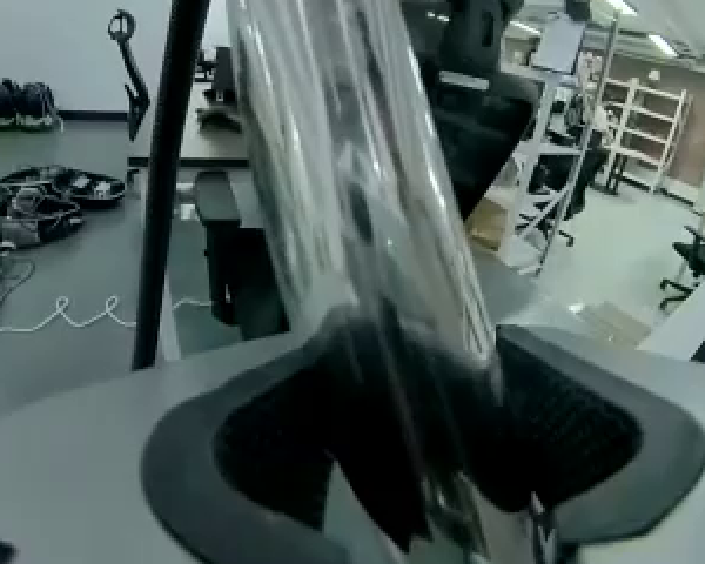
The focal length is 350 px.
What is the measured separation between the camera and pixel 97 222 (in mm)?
1881

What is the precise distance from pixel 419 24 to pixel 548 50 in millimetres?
1565

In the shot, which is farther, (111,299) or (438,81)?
(111,299)

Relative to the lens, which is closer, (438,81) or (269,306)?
(438,81)

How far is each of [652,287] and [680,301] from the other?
26.8 centimetres

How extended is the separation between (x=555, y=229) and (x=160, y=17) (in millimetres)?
4170

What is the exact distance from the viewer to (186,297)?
1.581 metres

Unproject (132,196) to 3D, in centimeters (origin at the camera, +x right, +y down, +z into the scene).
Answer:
(-142.7, -45.8, 216.2)

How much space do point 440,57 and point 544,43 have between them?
1.587 metres

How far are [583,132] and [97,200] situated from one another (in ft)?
9.960

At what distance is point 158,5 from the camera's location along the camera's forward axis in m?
2.728

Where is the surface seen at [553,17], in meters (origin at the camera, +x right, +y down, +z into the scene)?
(1.025, -1.318, 1.282)

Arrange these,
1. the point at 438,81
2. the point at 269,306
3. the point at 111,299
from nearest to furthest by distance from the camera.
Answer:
the point at 438,81
the point at 269,306
the point at 111,299

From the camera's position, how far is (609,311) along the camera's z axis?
206.1 cm

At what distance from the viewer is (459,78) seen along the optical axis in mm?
406

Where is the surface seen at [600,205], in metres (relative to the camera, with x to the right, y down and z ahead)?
(3.259, -0.825, 3.946)

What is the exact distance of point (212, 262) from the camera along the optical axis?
0.844 meters

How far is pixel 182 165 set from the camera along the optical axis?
2.796 ft

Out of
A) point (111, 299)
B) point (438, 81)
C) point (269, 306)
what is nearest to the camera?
point (438, 81)

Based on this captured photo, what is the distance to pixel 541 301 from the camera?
180.6 centimetres

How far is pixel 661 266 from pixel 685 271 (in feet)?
1.061

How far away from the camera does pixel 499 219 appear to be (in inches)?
88.21
